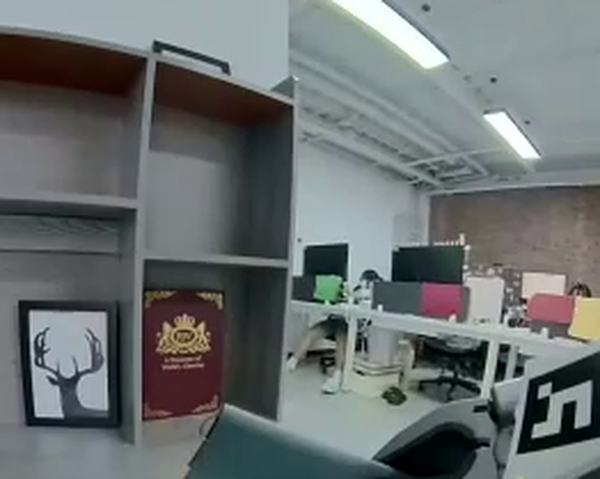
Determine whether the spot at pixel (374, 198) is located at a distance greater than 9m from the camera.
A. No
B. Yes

A

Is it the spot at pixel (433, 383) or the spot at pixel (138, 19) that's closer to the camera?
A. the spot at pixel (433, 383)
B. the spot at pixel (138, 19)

B

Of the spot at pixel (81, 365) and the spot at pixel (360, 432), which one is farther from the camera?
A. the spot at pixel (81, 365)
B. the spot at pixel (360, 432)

B

